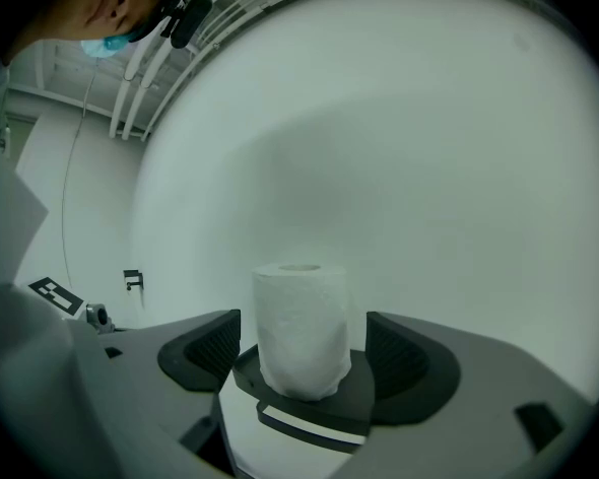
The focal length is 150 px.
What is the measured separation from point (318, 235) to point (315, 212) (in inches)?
1.11

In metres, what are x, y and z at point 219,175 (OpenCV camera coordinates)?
(-0.164, -0.133, 0.282)

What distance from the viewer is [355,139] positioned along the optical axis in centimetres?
16.0

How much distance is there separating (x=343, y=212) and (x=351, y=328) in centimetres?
13.0

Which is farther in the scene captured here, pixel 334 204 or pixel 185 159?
pixel 185 159

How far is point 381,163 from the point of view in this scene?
147 mm

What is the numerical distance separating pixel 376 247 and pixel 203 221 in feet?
1.07

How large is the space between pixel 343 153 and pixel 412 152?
7.8 cm

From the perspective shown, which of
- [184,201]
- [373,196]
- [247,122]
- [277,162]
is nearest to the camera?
[373,196]

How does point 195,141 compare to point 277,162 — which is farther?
point 195,141

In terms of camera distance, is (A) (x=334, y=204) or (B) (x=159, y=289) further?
(B) (x=159, y=289)

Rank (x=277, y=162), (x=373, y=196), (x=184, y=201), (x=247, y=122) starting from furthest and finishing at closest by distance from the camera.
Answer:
(x=184, y=201) → (x=247, y=122) → (x=277, y=162) → (x=373, y=196)

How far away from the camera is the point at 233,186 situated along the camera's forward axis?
0.26m

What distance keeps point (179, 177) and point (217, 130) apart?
0.20m

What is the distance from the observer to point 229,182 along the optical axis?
0.861 ft

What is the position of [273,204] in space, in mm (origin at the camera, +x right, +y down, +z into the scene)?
(-36, -49, 210)

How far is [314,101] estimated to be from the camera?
0.622ft

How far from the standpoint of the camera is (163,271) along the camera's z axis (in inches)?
15.94

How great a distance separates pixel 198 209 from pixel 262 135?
0.22m

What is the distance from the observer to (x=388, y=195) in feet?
0.47

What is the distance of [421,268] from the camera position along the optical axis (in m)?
0.13

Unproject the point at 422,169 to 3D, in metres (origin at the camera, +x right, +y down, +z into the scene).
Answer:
(0.128, -0.072, 0.127)

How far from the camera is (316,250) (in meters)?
0.18
